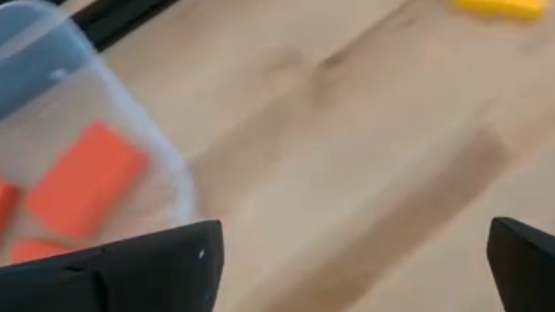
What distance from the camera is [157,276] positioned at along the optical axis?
0.077m

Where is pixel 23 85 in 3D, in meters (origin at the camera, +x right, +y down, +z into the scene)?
(-0.151, -0.042, 0.289)

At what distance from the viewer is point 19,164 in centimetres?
29.7

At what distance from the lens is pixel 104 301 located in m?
0.064

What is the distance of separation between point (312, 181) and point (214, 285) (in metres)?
0.193

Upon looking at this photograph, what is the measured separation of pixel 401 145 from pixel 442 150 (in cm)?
2.6

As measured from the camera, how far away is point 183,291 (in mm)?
84

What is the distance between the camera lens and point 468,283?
0.900 ft

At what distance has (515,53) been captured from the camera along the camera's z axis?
30.9 cm

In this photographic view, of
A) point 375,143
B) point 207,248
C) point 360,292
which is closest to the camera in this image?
point 207,248

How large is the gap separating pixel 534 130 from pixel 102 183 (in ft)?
0.881

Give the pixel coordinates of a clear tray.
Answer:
(23, 56)

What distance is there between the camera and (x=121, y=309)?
2.61 inches

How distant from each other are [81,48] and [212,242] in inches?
6.75

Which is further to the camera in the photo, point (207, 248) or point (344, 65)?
point (344, 65)

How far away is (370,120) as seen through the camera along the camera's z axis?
0.300 meters

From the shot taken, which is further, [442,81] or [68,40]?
[442,81]

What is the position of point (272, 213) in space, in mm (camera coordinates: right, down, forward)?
(-2, 35, 287)
